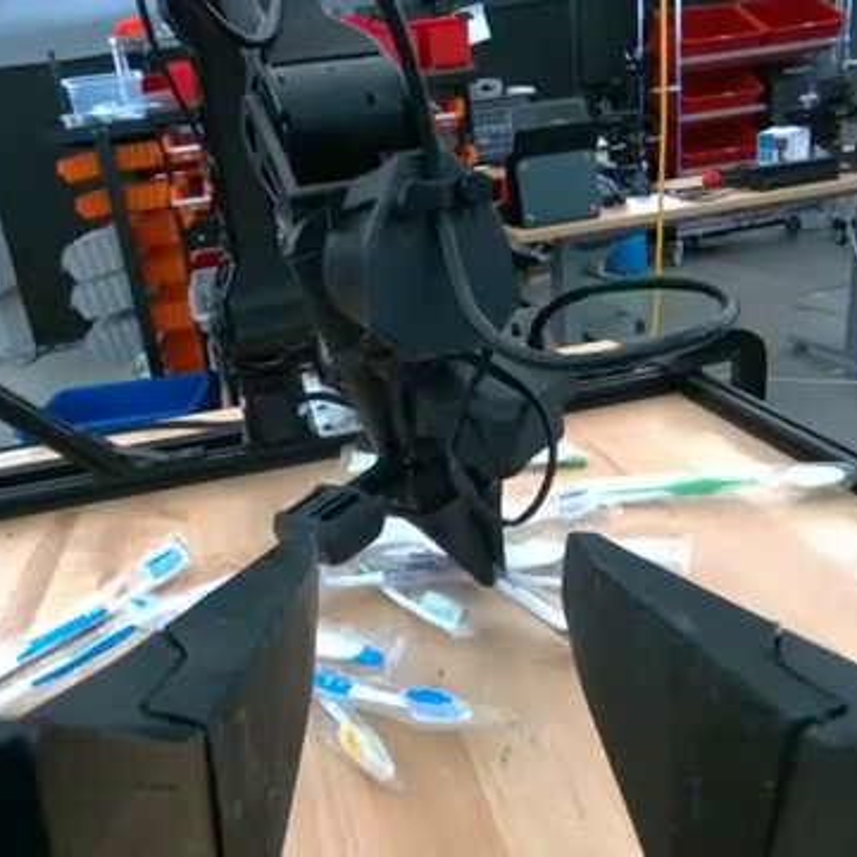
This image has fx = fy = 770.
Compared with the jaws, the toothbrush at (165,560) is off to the left.
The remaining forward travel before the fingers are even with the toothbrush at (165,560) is 35 centimeters.
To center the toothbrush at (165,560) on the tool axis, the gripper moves 14 centimeters left and 20 centimeters down.
